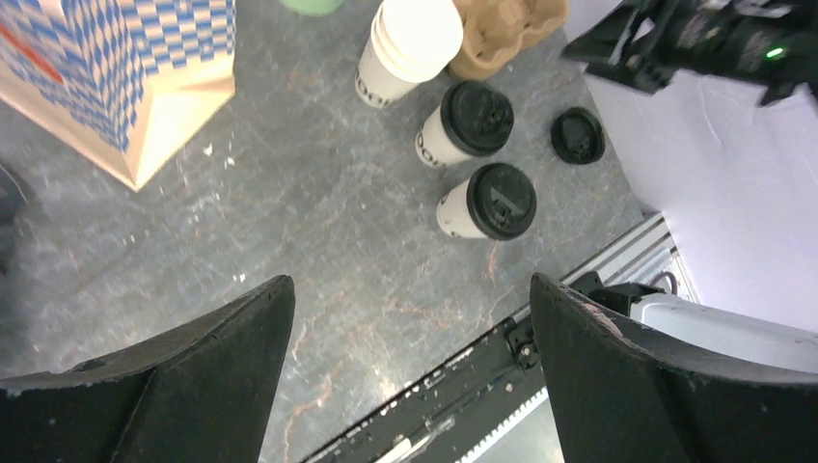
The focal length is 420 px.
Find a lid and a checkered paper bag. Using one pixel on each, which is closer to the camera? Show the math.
Lid: at (501, 193), depth ≈ 46.4 cm
Checkered paper bag: at (118, 65), depth ≈ 27.7 cm
Depths: 27.7 < 46.4
Answer: checkered paper bag
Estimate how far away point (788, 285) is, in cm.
64.0
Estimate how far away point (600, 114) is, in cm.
75.7
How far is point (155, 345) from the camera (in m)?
0.086
